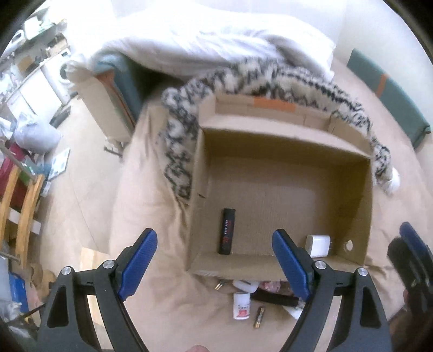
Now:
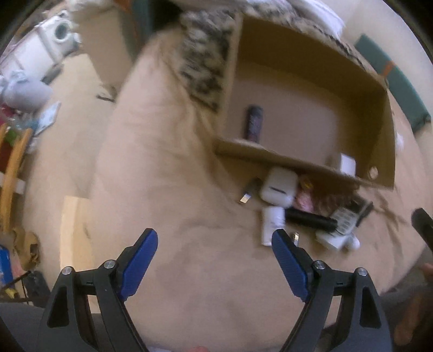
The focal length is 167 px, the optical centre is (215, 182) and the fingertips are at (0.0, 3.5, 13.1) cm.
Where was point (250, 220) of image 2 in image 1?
[224, 300]
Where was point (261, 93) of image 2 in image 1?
[235, 190]
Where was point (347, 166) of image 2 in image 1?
[318, 249]
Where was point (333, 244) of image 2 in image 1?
[294, 315]
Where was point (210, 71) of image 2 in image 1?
[188, 176]
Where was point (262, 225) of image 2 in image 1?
[232, 305]
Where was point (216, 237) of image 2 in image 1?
[199, 312]
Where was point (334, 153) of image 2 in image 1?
[308, 235]
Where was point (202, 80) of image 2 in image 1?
[181, 187]
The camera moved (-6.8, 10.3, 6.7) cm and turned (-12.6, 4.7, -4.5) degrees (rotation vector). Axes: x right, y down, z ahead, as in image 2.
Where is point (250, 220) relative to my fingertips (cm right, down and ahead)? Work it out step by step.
Match in image 1: (224, 300)
Lens distortion: significant, but it mostly cancels in the depth
Without the rotation = (224, 300) rotated by (12.6, -4.7, 4.5) degrees = (203, 252)
Shift in x = 203 - 250 = -47 px
Pixels from centre = 203 - 215 = -12 px
Depth = (focal length * move right - pixels from centre * move ahead) / shift = (167 * (-6.8) - (-12) * 6.7) / (-47) = (-1135.6 - (-80.4)) / (-47) = -1055.2 / (-47) = 22.5 cm
Right of the camera ~ 5.0 cm
Down from the camera ~ 5.4 cm
Offset = (right, down, depth) - fingertips = (5.0, 5.4, 22.5) - (0.0, 3.5, 13.1) = (5.0, 1.9, 9.4) cm
Between the fingers? no
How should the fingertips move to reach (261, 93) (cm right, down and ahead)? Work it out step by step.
Match in image 1: (235, 190)
Lens distortion: too large to triangulate
Depth ~ 24.7 cm
Right of the camera ~ 7.8 cm
Down from the camera ~ -15.1 cm
Offset = (right, down, depth) - fingertips = (7.8, -15.1, 24.7) - (0.0, 3.5, 13.1) = (7.8, -18.6, 11.6) cm
Between the fingers? no
